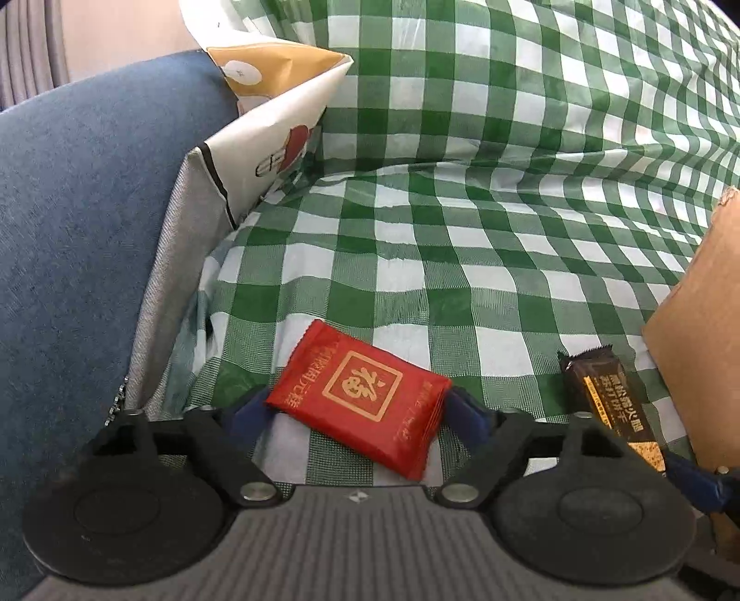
Tell me which of the spot at (80, 377) and the spot at (372, 150) sits nearer to the lens. Answer: the spot at (80, 377)
Tell me which of the spot at (601, 135) and the spot at (243, 125) sits nearer to the lens. Answer: the spot at (243, 125)
Tell me which of the spot at (411, 101) and the spot at (339, 395) sits nearer to the lens. Answer: the spot at (339, 395)
How far away does the spot at (221, 316) sit from the point where this was shot? No need to be exact. Answer: 18 centimeters
